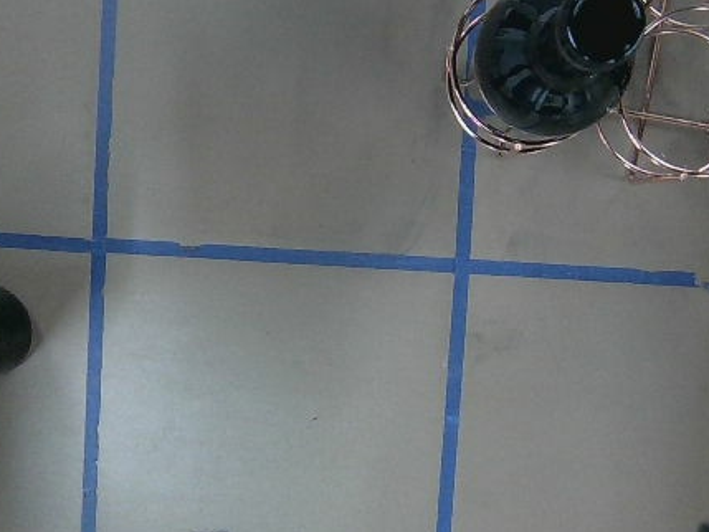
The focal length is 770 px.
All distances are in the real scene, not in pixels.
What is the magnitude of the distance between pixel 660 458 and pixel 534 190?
7.82 inches

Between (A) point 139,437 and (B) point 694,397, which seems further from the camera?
(A) point 139,437

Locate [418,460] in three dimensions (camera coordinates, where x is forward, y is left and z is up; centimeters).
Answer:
(51.9, -4.4, -13.2)

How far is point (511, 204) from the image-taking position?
19.82 inches

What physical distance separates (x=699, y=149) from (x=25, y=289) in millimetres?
461

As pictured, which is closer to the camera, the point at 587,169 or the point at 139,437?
the point at 587,169

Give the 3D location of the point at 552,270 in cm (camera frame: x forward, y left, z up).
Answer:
(50.3, -13.2, -0.3)

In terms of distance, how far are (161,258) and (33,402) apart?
0.438ft

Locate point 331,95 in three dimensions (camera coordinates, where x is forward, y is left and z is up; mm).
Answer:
(510, 15, 113)

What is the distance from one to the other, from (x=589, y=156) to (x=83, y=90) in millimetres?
339

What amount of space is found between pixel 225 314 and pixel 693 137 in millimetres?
331

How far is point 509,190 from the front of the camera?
503 mm

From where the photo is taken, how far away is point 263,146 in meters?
0.516

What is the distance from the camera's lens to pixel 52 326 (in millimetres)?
537

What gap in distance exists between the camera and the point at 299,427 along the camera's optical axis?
0.525m

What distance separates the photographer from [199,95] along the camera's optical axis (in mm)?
518

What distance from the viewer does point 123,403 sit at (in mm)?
536

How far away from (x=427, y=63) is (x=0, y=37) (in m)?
0.285

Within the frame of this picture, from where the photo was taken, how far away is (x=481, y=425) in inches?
20.25

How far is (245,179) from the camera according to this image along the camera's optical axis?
0.518 m
